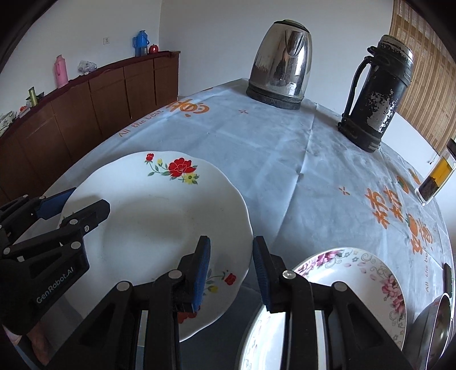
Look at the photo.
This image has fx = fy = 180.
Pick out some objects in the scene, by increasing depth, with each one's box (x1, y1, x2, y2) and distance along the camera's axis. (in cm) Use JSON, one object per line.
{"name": "stainless steel kettle", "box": [246, 19, 312, 110], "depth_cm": 33.7}
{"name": "wooden cabinet", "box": [89, 68, 133, 139], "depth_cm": 117.4}
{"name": "wooden cabinet", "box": [124, 59, 158, 121], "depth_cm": 141.4}
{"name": "wooden cabinet", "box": [154, 55, 178, 108], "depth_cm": 161.8}

